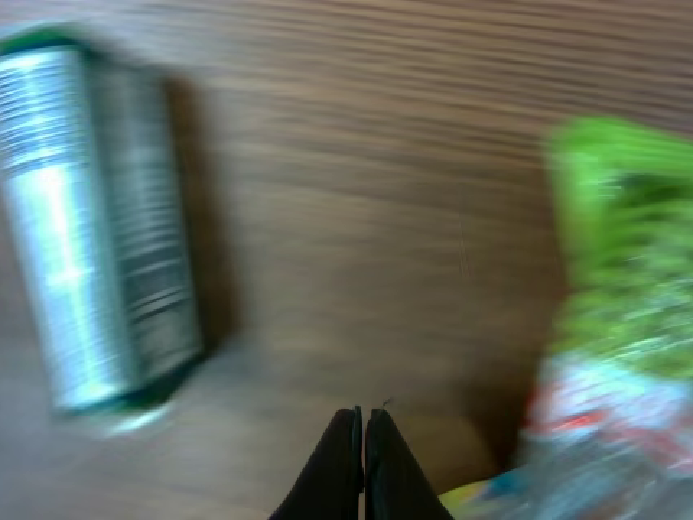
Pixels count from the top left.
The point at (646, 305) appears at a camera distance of 5 inches.
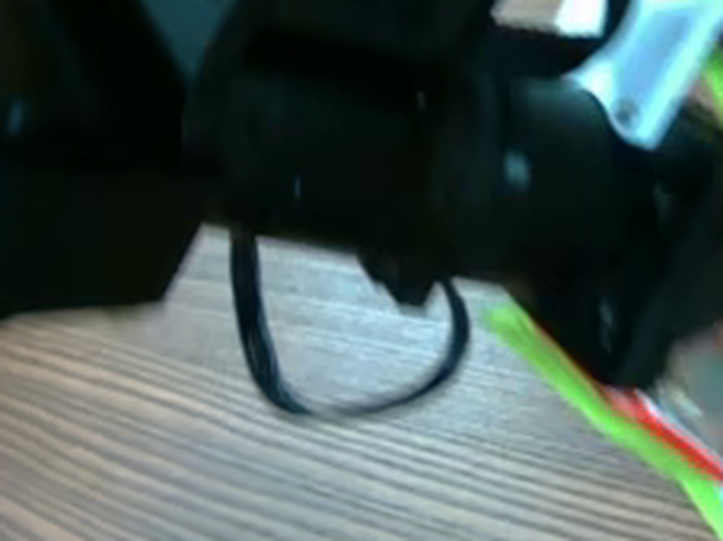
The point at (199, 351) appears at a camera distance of 20 inches.
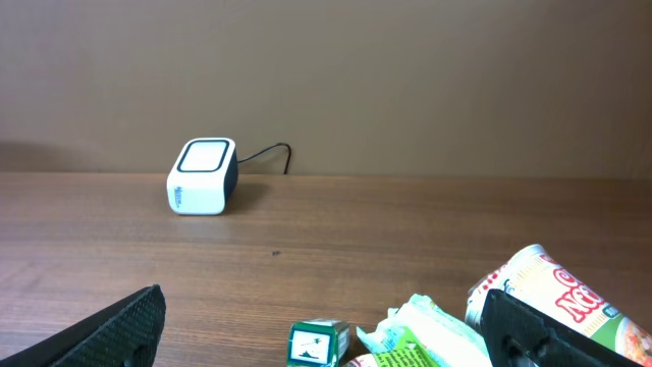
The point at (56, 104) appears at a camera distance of 25 inches.
